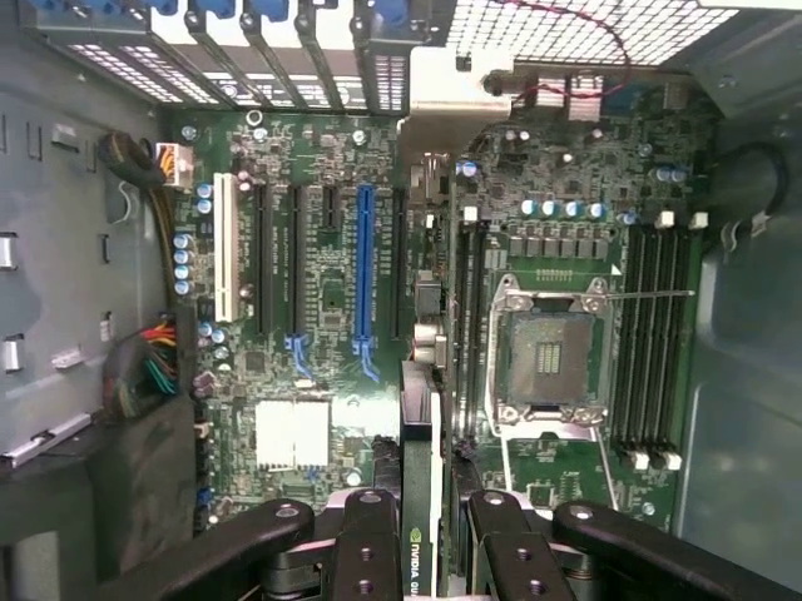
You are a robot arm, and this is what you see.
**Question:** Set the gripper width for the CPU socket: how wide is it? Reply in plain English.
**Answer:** I'd say 78 millimetres.

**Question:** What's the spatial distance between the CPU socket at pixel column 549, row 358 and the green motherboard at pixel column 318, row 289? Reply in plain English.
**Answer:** roughly 149 millimetres

